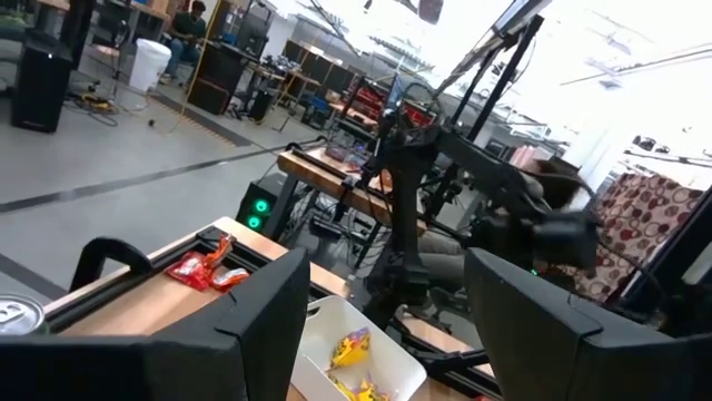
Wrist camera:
distance the surface at (x=26, y=256) and the surface at (x=126, y=37)
In meters, please. Use a full sentence.
=> Measured in 3D, the distance from the surface at (x=26, y=256) to the surface at (x=126, y=37) is 3.89 m.
What's the depth of the surface at (x=579, y=144) in this frame, in meters? Use a full sentence.
=> As far as I can tell, the surface at (x=579, y=144) is 4.57 m from the camera.
Which is closer to the camera if you compare the surface at (x=522, y=99) and the surface at (x=26, y=256)? Use a full sentence.
=> The surface at (x=522, y=99) and the surface at (x=26, y=256) differ in depth, and the closer of them is the surface at (x=26, y=256).
Please report the distance between the lens and the surface at (x=94, y=118). In meters, please. Use a full sentence.
=> The surface at (x=94, y=118) has a depth from the camera of 3.33 m.
I want to know how far the surface at (x=537, y=134) is from the surface at (x=388, y=331). In meters, please. Reply in plain English.
=> Straight-line distance, the surface at (x=537, y=134) to the surface at (x=388, y=331): 4.82 m.
what is the distance from camera to the surface at (x=537, y=134) minus the distance to the surface at (x=388, y=331)
In meters, please. Use a full sentence.
=> The extra depth of the surface at (x=537, y=134) over the surface at (x=388, y=331) is 4.06 m.
Please report the distance between the lens and the surface at (x=126, y=37). In meters, please. Use a full sentence.
=> From the lens, the surface at (x=126, y=37) is about 4.43 m away.
What is the true 3D distance from the surface at (x=579, y=144) to the surface at (x=94, y=118), in meters? Use a full sentence.
=> Taking depth into account, the surface at (x=579, y=144) and the surface at (x=94, y=118) are 5.43 m apart.
